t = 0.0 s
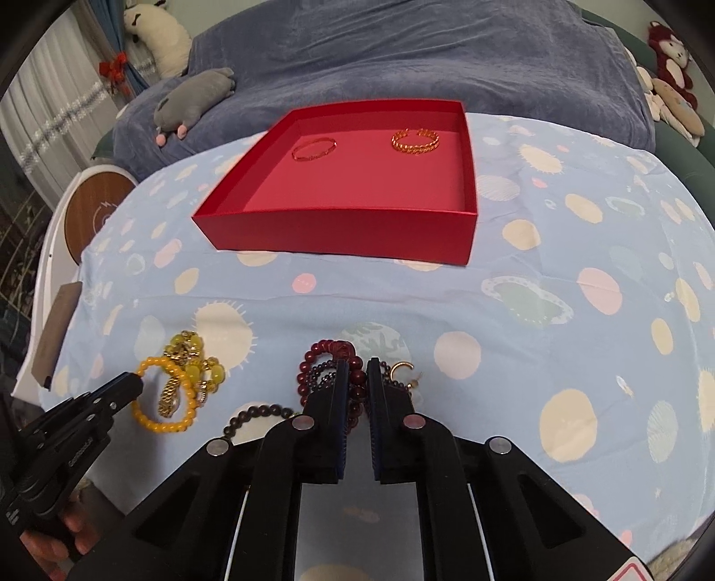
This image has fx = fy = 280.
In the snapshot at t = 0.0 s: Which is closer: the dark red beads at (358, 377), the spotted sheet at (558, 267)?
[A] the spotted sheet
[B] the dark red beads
[B]
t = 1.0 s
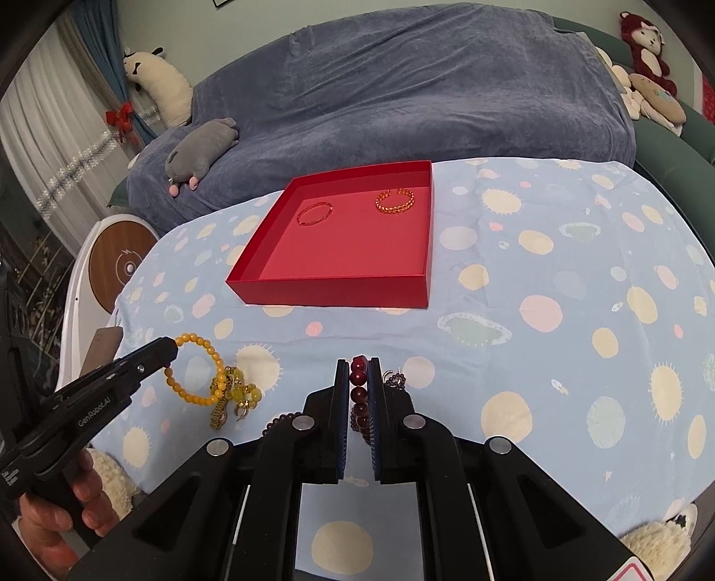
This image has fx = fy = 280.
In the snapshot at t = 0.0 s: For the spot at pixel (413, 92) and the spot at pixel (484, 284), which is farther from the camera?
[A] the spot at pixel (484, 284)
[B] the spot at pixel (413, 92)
[B]
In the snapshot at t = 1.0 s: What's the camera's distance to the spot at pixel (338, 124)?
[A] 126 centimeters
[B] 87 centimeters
[B]
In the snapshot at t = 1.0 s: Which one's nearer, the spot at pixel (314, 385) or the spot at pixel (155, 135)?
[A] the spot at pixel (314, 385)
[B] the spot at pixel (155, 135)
[A]
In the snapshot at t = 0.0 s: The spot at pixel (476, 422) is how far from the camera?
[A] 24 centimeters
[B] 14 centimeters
[B]
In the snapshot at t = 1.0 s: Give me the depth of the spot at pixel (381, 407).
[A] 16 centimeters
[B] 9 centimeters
[B]
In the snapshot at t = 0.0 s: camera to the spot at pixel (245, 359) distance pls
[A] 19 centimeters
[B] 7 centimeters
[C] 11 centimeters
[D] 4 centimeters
[A]
